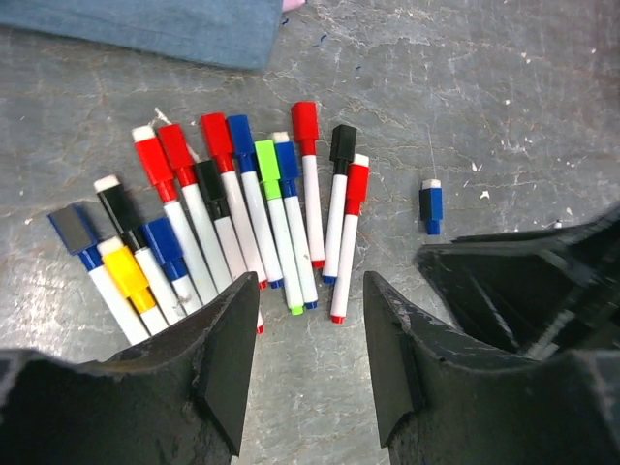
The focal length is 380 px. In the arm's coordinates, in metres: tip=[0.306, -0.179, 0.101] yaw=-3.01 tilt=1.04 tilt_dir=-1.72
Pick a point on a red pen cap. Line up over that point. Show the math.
Red pen cap: pixel (170, 135)
Spot straight below the gripper: (249, 277)
Gap right in the image ≈ -0.049 m
Gap up in the image ≈ 0.077 m
Image right, in the arm's axes = (cos(yaw), sin(yaw)) = (cos(-3.01), sin(-3.01)) = (-0.991, -0.131)
Image up, in the arm's axes = (-sin(yaw), cos(yaw)) = (0.131, -0.991)
Move = gap right · image right + gap up · image up = -0.049 · (-0.991, -0.131) + 0.077 · (0.131, -0.991) = (0.059, -0.070) m
New position = tip + move = (0.306, -0.179) + (0.059, -0.070) = (0.365, -0.249) m
Length of the move = √(0.059² + (-0.070)²) = 0.092 m
Lined up before moving (within 0.02 m)? 0.092 ≥ 0.02, so no
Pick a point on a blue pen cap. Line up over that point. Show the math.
Blue pen cap: pixel (162, 241)
Spot straight below the gripper: (249, 277)
Gap right in the image ≈ -0.051 m
Gap up in the image ≈ 0.020 m
Image right, in the arm's axes = (cos(yaw), sin(yaw)) = (cos(-3.01), sin(-3.01)) = (-0.991, -0.131)
Image up, in the arm's axes = (-sin(yaw), cos(yaw)) = (0.131, -0.991)
Move = gap right · image right + gap up · image up = -0.051 · (-0.991, -0.131) + 0.020 · (0.131, -0.991) = (0.053, -0.013) m
New position = tip + move = (0.306, -0.179) + (0.053, -0.013) = (0.359, -0.192) m
Length of the move = √(0.053² + (-0.013)²) = 0.055 m
Lined up before moving (within 0.02 m)? 0.055 ≥ 0.02, so no
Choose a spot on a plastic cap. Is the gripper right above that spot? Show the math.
Plastic cap: pixel (216, 135)
Spot straight below the gripper: (249, 277)
Gap right in the image ≈ -0.025 m
Gap up in the image ≈ 0.081 m
Image right, in the arm's axes = (cos(yaw), sin(yaw)) = (cos(-3.01), sin(-3.01)) = (-0.991, -0.131)
Image up, in the arm's axes = (-sin(yaw), cos(yaw)) = (0.131, -0.991)
Move = gap right · image right + gap up · image up = -0.025 · (-0.991, -0.131) + 0.081 · (0.131, -0.991) = (0.035, -0.077) m
New position = tip + move = (0.306, -0.179) + (0.035, -0.077) = (0.341, -0.256) m
Length of the move = √(0.035² + (-0.077)²) = 0.085 m
Lined up (within 0.02 m)? 0.085 ≥ 0.02, so no
